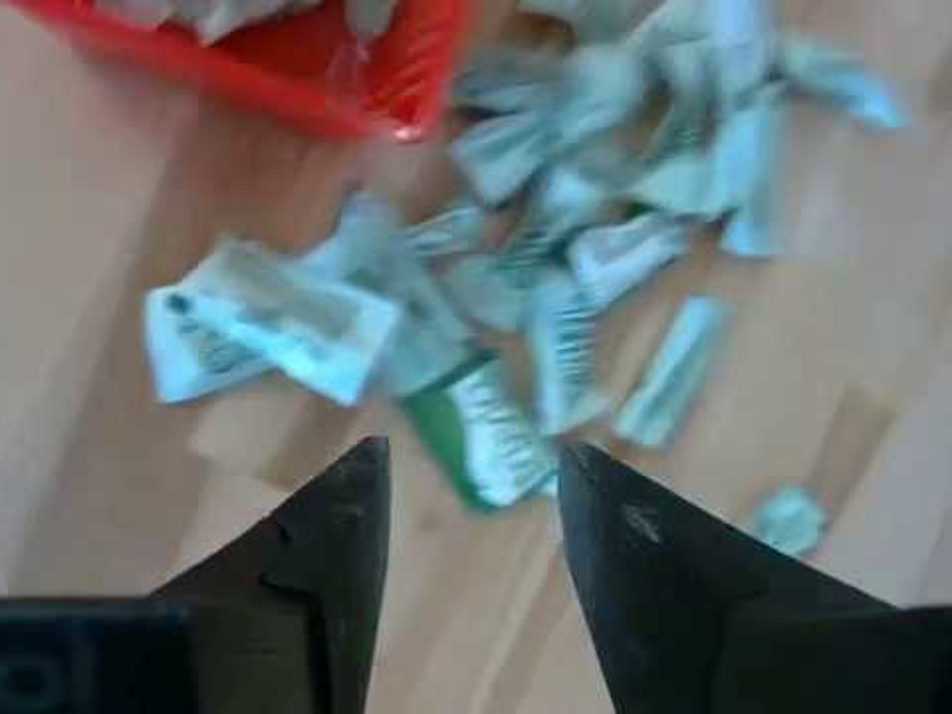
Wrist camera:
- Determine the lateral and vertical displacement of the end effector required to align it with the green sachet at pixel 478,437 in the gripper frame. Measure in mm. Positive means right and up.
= (8, -43)
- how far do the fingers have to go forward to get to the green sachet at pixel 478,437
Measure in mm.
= 101
